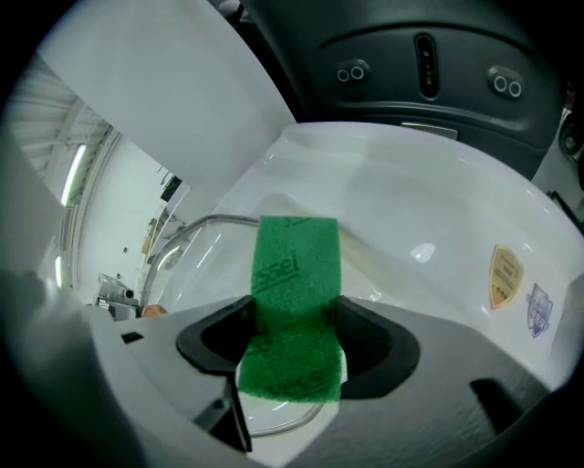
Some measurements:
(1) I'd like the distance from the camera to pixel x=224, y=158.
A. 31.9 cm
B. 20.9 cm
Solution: B.
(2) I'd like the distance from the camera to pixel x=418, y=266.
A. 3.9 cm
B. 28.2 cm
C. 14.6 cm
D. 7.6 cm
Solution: D.
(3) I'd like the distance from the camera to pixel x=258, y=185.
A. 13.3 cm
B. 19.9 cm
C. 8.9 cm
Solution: B.
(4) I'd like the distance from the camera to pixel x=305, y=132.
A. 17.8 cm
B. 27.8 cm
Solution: A.
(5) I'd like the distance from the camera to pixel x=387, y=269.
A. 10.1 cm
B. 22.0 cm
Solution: A.
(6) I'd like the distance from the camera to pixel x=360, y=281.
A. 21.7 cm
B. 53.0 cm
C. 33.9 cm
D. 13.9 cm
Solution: D.
